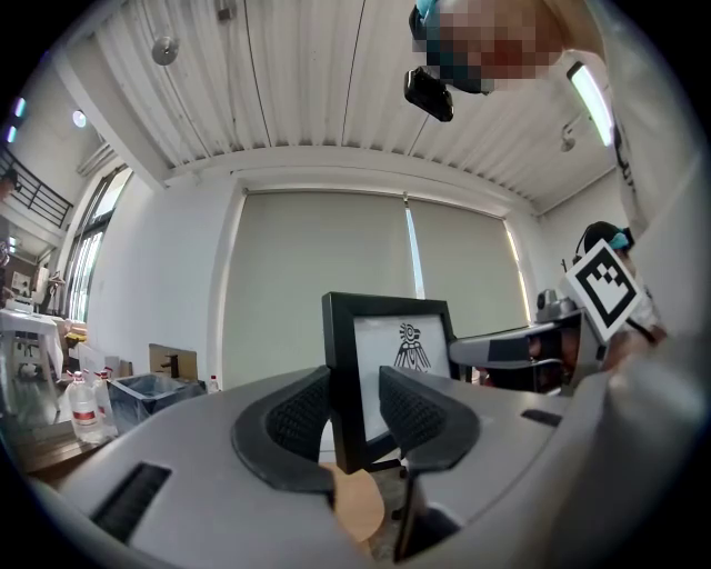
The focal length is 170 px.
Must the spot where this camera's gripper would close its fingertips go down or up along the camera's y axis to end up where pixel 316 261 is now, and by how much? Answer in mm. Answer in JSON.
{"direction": "up", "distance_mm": 267}

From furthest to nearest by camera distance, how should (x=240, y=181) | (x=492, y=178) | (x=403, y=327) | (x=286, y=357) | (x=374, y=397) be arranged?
(x=492, y=178) → (x=240, y=181) → (x=286, y=357) → (x=403, y=327) → (x=374, y=397)

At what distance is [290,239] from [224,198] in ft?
2.76

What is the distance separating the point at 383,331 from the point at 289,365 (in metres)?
1.44

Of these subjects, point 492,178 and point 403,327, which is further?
point 492,178

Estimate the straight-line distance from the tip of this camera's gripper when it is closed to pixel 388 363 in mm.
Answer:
16

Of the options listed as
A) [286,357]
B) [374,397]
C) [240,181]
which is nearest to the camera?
[374,397]

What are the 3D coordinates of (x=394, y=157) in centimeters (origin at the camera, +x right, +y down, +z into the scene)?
(43.9, -146.1, 162.6)

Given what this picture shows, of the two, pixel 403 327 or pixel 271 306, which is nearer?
pixel 403 327

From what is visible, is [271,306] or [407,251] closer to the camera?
[271,306]

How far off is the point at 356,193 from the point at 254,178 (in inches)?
45.43

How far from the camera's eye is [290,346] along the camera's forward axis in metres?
1.31

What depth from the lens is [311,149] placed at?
149.4 centimetres

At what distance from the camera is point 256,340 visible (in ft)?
4.16

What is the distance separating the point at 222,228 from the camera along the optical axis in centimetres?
127.4

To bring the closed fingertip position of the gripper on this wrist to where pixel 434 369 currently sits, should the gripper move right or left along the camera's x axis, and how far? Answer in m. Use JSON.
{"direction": "right", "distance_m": 0.059}

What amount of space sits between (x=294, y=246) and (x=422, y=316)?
1.59 meters

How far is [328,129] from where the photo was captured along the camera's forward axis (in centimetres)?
135.5

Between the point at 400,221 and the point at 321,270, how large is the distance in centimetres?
102.9

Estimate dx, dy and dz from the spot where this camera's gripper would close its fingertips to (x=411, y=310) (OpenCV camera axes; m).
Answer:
(0.038, -0.032, 0.024)

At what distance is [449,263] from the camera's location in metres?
1.72

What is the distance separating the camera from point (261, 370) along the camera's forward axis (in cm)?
121.2

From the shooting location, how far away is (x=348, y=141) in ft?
4.93

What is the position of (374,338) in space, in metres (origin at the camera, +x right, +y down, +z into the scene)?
(0.013, 0.038, 0.114)

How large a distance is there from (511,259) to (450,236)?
116.9 cm

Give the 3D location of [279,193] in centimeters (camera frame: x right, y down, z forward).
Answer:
(-86.8, -102.4, 165.9)

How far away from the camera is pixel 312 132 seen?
136.6 cm
